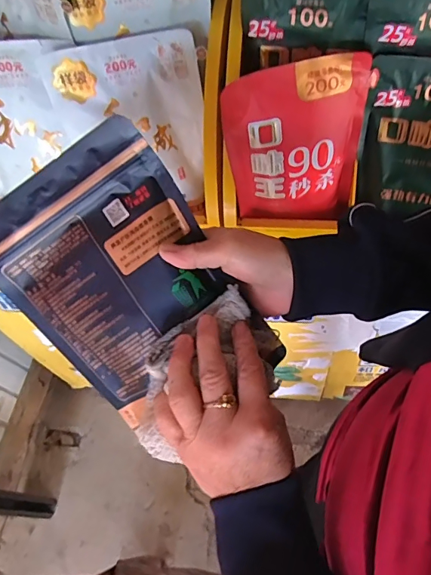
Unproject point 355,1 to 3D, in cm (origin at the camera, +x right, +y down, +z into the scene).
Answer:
(15.4, -31.0, 43.2)

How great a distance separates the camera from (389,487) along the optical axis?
0.231 metres

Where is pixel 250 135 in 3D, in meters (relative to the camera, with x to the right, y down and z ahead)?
(0.042, -0.171, 0.467)

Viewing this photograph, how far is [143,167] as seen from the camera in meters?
0.328

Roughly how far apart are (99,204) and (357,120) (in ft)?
1.087

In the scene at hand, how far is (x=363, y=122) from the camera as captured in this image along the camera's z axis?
49.6 centimetres

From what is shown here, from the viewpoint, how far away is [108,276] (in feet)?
1.118

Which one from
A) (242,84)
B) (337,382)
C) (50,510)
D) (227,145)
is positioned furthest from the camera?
(50,510)

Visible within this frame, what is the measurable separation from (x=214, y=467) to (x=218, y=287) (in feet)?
0.429

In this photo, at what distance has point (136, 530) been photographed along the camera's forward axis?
116.9 cm

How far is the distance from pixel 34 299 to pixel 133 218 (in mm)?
106

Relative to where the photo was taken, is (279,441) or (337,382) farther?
(337,382)

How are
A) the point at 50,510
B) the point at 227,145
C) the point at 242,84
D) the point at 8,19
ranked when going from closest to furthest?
1. the point at 242,84
2. the point at 227,145
3. the point at 8,19
4. the point at 50,510

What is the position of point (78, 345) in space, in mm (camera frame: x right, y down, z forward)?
(-107, 46, 367)

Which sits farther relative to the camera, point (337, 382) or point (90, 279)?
point (337, 382)

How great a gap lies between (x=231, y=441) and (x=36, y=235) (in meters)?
0.215

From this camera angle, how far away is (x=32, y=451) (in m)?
1.255

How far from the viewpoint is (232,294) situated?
319mm

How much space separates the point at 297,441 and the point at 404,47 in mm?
1001

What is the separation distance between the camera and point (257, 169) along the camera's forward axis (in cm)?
50.2

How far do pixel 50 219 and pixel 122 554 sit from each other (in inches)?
41.53

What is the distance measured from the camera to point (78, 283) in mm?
348

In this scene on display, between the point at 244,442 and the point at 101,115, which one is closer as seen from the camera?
the point at 244,442
